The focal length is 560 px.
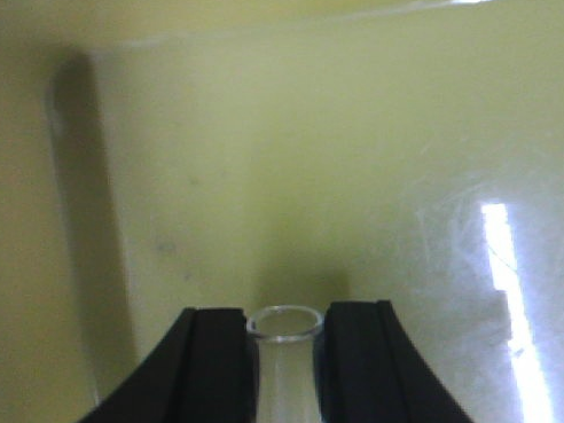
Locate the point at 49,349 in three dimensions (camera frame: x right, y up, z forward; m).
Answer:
(-0.056, -0.033, 0.137)

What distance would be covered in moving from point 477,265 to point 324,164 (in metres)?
0.04

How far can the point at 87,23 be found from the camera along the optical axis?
0.431 feet

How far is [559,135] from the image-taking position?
0.449ft

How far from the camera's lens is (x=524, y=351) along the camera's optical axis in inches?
5.59

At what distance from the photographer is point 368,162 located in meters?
0.14

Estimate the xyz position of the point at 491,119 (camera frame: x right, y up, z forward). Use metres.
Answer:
(0.051, 0.022, 0.137)

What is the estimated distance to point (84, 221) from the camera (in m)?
0.14

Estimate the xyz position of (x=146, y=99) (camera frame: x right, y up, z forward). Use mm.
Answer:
(-34, 28, 141)

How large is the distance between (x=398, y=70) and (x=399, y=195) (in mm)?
30

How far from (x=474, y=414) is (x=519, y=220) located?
5.0cm

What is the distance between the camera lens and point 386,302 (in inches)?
4.48

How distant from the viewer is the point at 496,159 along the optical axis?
138 mm

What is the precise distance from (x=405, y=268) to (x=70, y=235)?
0.09 meters

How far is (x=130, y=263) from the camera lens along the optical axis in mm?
146

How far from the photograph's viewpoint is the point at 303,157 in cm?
14.1

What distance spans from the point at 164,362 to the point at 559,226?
0.10 m

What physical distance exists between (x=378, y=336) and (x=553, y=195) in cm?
6.8
